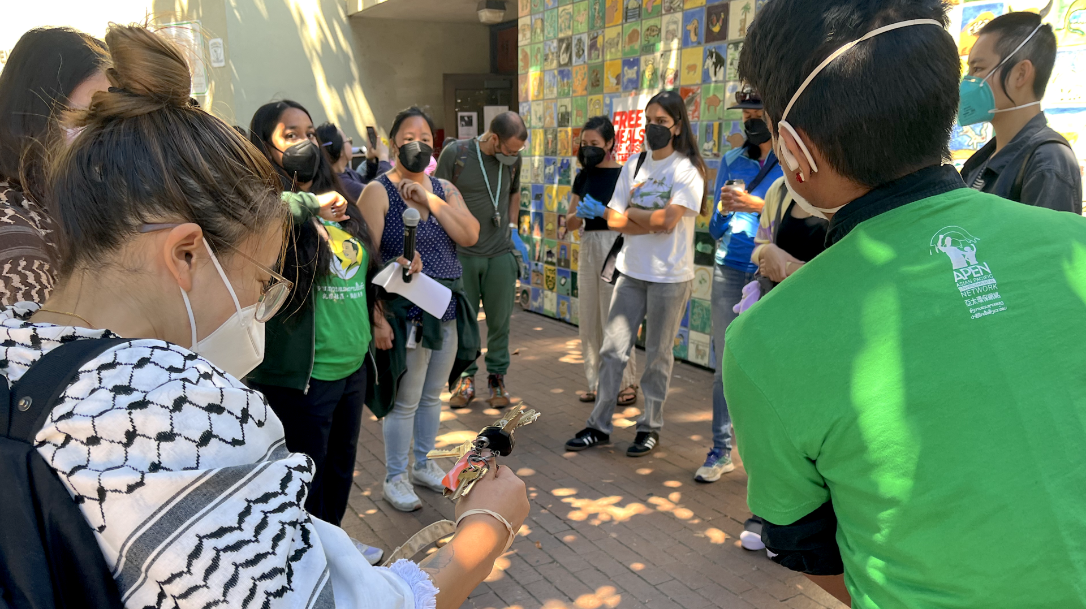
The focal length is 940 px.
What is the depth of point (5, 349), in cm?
111.1
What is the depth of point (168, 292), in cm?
127.6
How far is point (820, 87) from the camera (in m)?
1.34
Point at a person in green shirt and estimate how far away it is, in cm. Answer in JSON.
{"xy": [318, 311], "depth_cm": 294.1}
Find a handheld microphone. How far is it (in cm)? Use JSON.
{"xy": [409, 238], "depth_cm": 345.2}
